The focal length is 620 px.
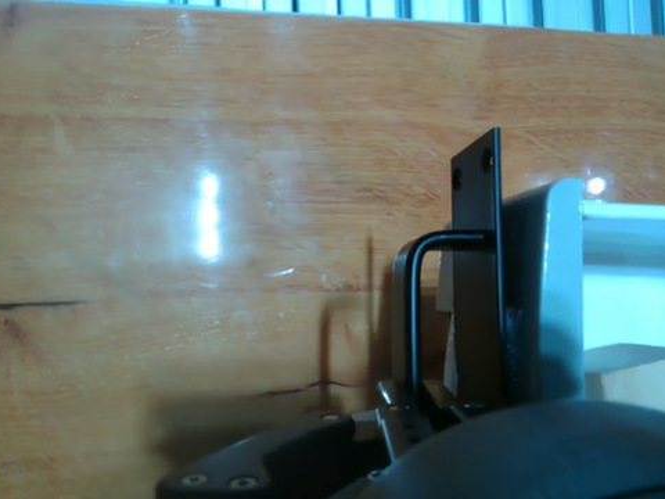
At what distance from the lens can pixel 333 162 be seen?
0.374 meters

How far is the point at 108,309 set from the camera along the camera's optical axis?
340 millimetres

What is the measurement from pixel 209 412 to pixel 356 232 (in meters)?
0.134

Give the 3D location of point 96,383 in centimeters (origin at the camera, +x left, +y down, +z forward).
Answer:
(12.8, 7.3, 33.6)

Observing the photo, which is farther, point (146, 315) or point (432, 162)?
point (432, 162)

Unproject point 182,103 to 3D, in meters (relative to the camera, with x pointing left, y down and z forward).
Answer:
(0.086, -0.084, 0.357)

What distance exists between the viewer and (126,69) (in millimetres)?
351

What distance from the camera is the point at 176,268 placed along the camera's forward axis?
350mm

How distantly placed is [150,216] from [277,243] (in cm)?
7.4

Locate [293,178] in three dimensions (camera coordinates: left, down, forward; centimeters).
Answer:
(2.3, -4.2, 36.8)

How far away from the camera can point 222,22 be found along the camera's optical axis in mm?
365

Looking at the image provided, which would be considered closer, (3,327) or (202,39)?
(3,327)

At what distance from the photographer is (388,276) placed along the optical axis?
377 mm

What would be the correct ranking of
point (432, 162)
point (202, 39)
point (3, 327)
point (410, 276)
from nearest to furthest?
point (410, 276) < point (3, 327) < point (202, 39) < point (432, 162)

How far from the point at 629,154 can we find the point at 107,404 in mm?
357

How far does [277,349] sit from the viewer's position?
359 mm

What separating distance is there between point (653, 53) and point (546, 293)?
338mm

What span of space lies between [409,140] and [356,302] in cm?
10.4

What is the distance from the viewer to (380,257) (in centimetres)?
37.7

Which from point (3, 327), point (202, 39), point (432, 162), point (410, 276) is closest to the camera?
point (410, 276)

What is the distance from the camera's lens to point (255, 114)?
36.6 cm

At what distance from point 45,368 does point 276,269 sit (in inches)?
5.35
